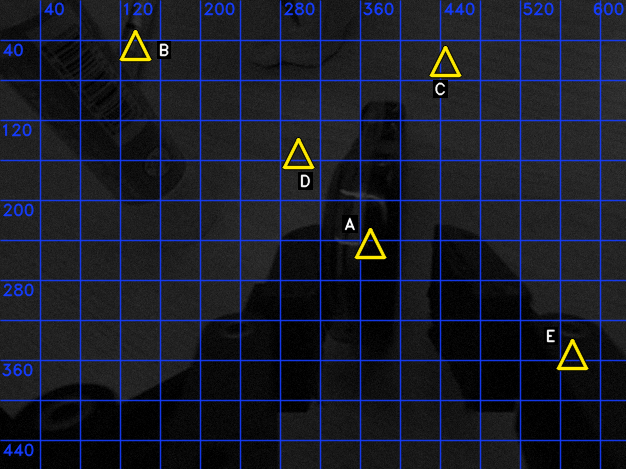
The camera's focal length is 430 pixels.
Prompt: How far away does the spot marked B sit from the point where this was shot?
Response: The range from the camera to the spot marked B is 23.3 cm.

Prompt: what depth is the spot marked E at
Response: In camera coordinates, the spot marked E has a depth of 5.9 cm.

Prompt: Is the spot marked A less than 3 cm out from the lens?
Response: no

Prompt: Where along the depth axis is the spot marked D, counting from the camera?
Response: The estimated depth of the spot marked D from the camera is 17.0 cm.

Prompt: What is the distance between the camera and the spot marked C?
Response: From where the picture was taken, the spot marked C is about 18.2 cm away.

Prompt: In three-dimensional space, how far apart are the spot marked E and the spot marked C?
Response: The distance separating the spot marked E and the spot marked C is roughly 15.6 cm.

